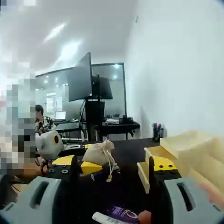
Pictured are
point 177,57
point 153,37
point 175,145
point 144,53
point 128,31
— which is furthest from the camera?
point 128,31

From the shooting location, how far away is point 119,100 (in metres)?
2.756

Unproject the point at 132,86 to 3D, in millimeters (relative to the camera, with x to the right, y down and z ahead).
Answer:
(399, -492, 1837)

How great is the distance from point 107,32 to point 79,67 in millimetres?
1461

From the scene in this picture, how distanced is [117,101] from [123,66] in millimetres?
1044

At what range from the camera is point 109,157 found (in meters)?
0.226

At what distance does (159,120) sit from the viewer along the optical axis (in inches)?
32.36

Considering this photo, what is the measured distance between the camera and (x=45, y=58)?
6.792 feet

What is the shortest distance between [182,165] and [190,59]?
1.615 feet

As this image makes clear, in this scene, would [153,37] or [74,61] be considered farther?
[74,61]

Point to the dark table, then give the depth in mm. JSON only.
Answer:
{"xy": [124, 186], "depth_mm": 272}

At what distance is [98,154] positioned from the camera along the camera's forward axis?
223 mm

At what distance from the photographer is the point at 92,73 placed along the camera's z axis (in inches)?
110.12

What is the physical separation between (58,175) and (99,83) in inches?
50.62

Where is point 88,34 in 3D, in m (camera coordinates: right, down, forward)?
(-0.502, -1.641, 1.586)

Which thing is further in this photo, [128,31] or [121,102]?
[121,102]

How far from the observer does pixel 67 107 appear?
280.7 cm

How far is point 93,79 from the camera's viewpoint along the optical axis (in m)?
1.273
